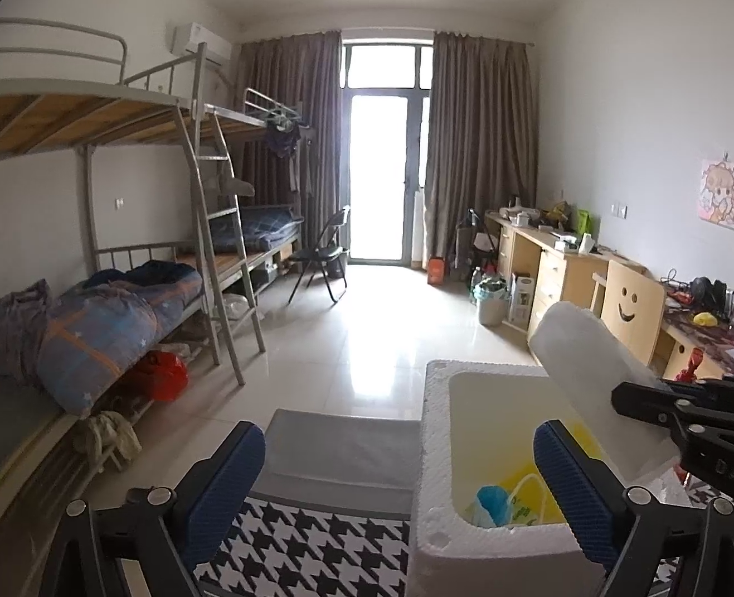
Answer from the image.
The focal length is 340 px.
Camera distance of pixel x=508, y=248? 250.3 centimeters
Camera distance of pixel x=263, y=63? 303.5 centimeters
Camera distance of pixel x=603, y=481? 6.3 centimeters
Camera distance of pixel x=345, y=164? 345.8 centimeters
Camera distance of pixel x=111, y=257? 177.3 centimeters
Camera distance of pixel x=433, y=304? 281.4 centimeters
